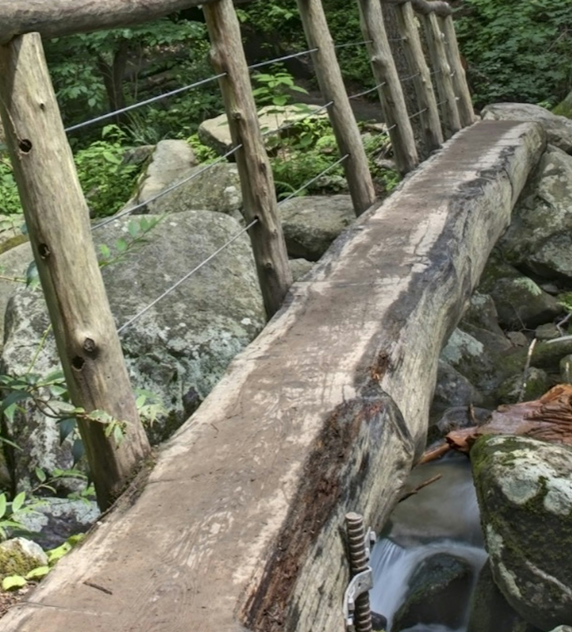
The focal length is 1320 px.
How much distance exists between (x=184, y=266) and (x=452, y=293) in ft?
3.79

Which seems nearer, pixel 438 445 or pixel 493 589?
pixel 493 589

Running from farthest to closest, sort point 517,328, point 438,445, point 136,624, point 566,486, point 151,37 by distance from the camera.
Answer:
point 151,37
point 517,328
point 438,445
point 566,486
point 136,624

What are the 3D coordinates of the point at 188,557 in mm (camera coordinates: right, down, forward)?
(-213, 515, 2890)

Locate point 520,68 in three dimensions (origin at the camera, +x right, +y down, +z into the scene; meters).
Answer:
(2.68, -2.86, 15.34)

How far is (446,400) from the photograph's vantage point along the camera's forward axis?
6547 mm

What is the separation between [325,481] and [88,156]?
7.24 m

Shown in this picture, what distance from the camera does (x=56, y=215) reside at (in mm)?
3163

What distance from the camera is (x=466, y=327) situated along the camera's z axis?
24.6ft

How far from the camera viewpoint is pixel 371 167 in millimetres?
10152

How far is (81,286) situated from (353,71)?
14128 mm

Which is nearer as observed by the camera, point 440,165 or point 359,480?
point 359,480

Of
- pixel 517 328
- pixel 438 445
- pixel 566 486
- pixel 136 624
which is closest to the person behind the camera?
pixel 136 624

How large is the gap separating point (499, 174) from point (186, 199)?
203 cm

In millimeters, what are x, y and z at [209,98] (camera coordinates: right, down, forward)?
(-851, -2426, 14601)

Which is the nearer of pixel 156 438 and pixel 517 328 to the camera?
pixel 156 438

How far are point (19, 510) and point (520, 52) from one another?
516 inches

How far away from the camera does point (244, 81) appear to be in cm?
473

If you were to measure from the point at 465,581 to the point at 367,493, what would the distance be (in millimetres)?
1513

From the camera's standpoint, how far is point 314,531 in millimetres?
3069

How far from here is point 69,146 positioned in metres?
3.58

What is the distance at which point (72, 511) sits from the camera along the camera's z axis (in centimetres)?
406

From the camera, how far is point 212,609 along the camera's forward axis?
268cm
